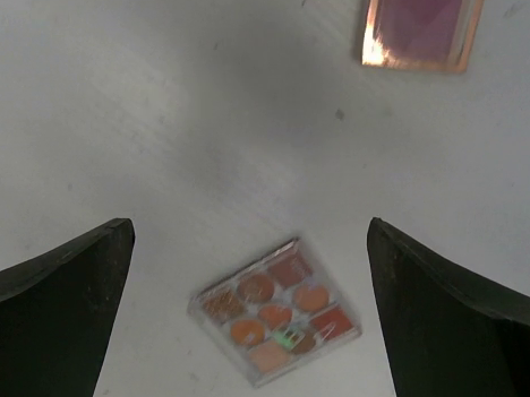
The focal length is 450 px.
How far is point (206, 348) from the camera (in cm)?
24.8
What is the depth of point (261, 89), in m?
0.20
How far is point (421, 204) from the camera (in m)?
0.22
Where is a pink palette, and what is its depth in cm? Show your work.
Position in the image: (279, 313)
Opposite edges: (219, 345), (333, 284)
Span in pixels = sqrt((333 - 219)^2 + (345 - 284)^2) = 129 px
True span: about 7.3 cm
Depth = focal length * true span / span in pixels = 450 * 7.3 / 129 = 25.5 cm
